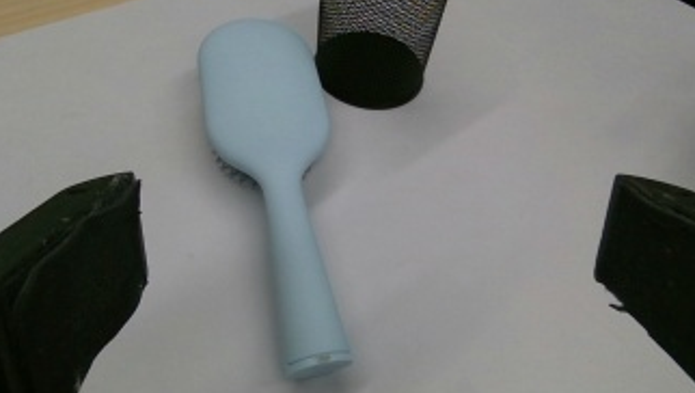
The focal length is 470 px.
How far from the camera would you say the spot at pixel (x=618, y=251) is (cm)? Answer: about 9 cm
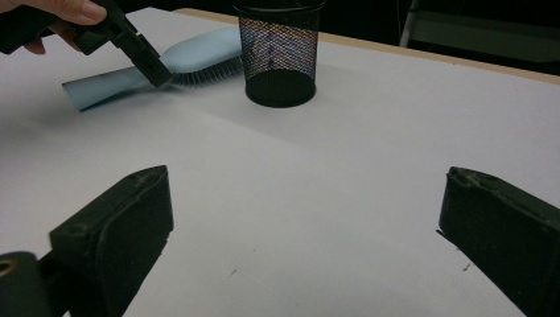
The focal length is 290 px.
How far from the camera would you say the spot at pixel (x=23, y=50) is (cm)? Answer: about 44 cm
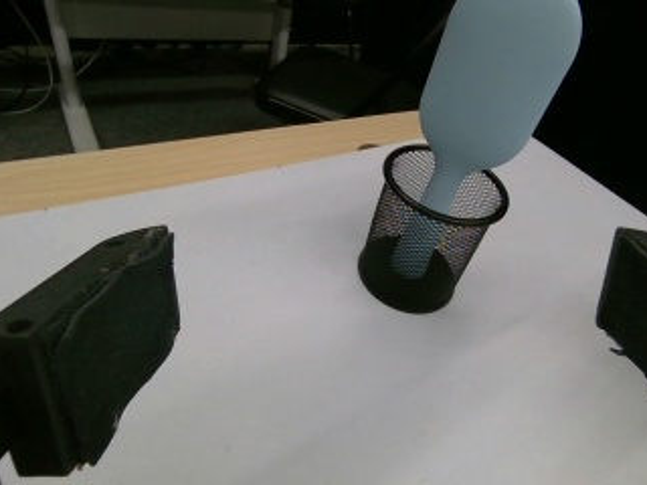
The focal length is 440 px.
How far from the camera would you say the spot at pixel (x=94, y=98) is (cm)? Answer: about 165 cm
